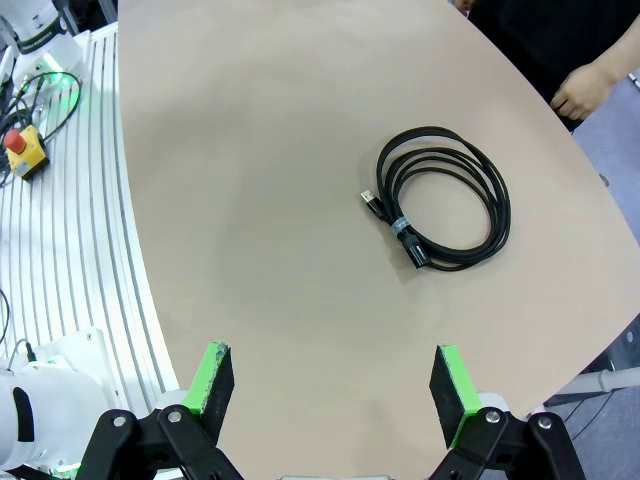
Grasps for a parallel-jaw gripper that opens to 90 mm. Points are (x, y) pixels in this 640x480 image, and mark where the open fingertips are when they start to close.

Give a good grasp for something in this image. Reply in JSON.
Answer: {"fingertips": [[460, 178], [477, 144]]}

